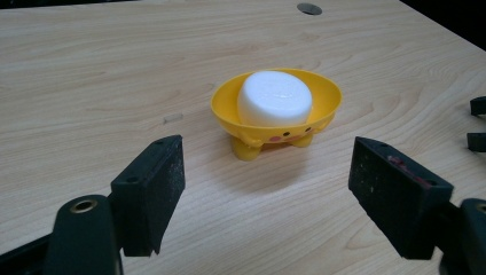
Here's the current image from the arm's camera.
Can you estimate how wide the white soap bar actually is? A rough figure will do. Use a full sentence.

The physical width of the white soap bar comes out to 62mm.

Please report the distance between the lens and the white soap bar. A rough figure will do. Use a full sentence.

From the viewpoint of this photo, the white soap bar is 212mm away.

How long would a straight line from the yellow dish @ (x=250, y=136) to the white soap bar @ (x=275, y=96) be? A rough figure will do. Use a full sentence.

In the real scene, the yellow dish @ (x=250, y=136) and the white soap bar @ (x=275, y=96) are separated by 41mm, point to point.

